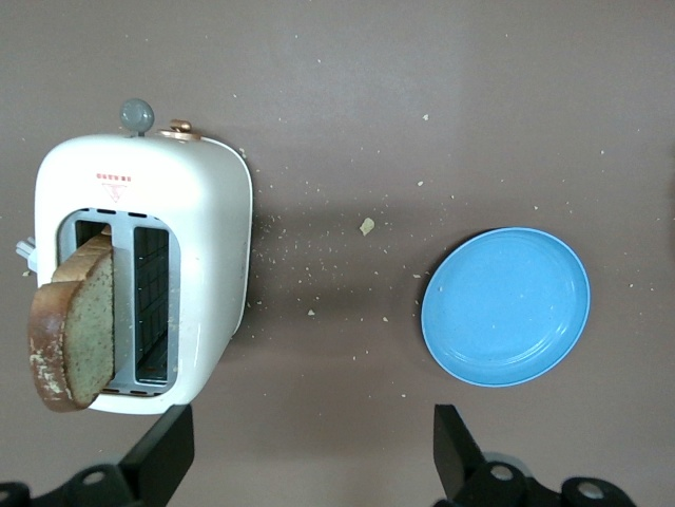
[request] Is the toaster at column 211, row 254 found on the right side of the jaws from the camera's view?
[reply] No
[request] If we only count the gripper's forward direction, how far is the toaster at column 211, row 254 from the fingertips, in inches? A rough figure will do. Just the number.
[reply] 6
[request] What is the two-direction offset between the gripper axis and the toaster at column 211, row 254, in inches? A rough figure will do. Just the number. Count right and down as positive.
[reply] (-3, -2)
